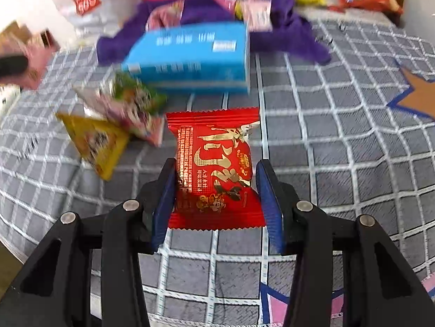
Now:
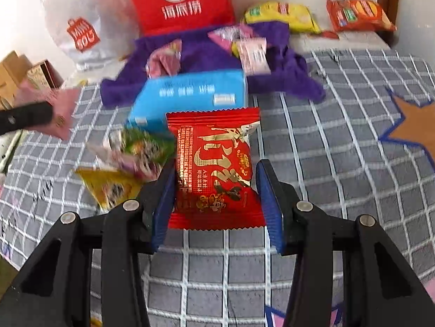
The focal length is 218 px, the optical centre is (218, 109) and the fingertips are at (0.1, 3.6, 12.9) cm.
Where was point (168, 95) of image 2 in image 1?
[166, 44]
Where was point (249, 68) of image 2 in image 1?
[252, 27]
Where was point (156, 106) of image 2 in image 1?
[151, 53]
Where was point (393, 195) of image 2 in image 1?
[406, 163]
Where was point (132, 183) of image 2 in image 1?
[118, 132]
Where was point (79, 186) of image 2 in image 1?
[64, 140]
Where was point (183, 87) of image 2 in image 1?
[182, 36]
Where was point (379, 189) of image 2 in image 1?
[390, 155]
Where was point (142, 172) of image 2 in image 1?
[130, 119]
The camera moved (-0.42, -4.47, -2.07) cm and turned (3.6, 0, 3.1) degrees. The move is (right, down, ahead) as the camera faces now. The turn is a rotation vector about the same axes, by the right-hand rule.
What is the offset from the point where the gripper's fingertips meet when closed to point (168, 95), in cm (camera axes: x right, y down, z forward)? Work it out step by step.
In image 1: (166, 44)
Lens distortion: too large to triangulate
Estimated depth: about 28.9 cm
Right of the camera = (x - centre x) * depth / focal length = (168 - 218) * 28.9 / 218 = -6.6 cm
Down from the camera = (y - centre y) * depth / focal length = (95 - 109) * 28.9 / 218 = -1.9 cm
From the fingertips = (right, down, depth) - fingertips = (-6.6, -1.9, 28.9) - (0.1, 3.6, 12.9) = (-6.7, -5.5, 16.0) cm
Would the fingertips close on that exact spot? no
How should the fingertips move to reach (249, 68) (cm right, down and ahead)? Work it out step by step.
In image 1: (252, 27)
Lens distortion: too large to triangulate
Estimated depth: about 36.2 cm
Right of the camera: about 5.3 cm
Down from the camera: about -6.9 cm
From the fingertips = (right, down, depth) - fingertips = (5.3, -6.9, 36.2) - (0.1, 3.6, 12.9) = (5.2, -10.5, 23.3) cm
Would the fingertips close on that exact spot? no
